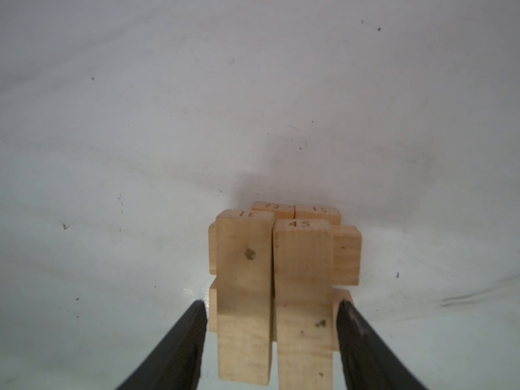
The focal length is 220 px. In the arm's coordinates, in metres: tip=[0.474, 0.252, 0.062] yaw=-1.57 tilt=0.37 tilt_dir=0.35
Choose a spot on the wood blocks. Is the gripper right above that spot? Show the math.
Wood blocks: pixel (303, 266)
Spot straight below the gripper: (268, 309)
Gap right in the picture: about 0.015 m
Gap up in the picture: about 0.019 m
Picture right, in the arm's axes = (cos(yaw), sin(yaw)) = (cos(-1.57), sin(-1.57)) = (0.001, -1.000)
Picture up, in the arm's axes = (-sin(yaw), cos(yaw)) = (1.000, 0.001)
Move = gap right * picture right + gap up * picture up = 0.015 * (0.001, -1.000) + 0.019 * (1.000, 0.001) = (0.019, -0.015) m
Target = tip + move = (0.474, 0.252) + (0.019, -0.015) = (0.493, 0.237) m
Length of the move = sqrt(0.019^2 + (-0.015)^2) = 0.024 m
Lined up (within 0.02 m)? 0.024 >= 0.02, so no
